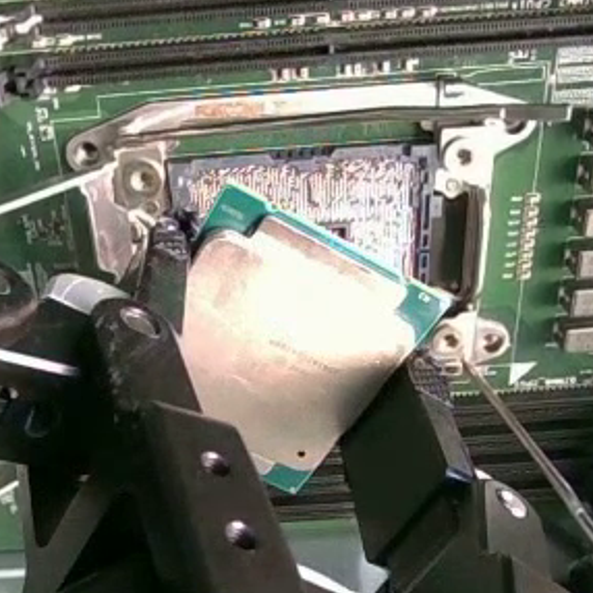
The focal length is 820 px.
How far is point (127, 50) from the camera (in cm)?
16.7
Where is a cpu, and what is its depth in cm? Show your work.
Location: (297, 324)
Edges: (199, 247), (371, 397)
Span in the image = sqrt((371 - 199)**2 + (397 - 247)**2) = 228 px
Real span ~ 4.1 cm
Depth = focal length * real span / span in the image = 820 * 4.1 / 228 = 14.7 cm
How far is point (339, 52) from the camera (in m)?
0.17
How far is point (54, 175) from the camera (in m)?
0.18
